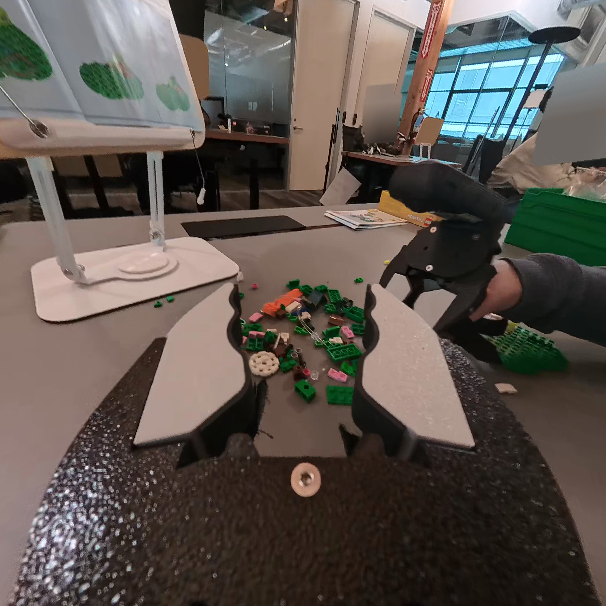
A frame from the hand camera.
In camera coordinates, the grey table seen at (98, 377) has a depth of 210 mm.
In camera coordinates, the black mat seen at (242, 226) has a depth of 550 mm.
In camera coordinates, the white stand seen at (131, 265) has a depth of 340 mm.
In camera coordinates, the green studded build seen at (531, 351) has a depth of 287 mm.
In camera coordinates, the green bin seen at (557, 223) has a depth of 555 mm.
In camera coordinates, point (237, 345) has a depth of 104 mm.
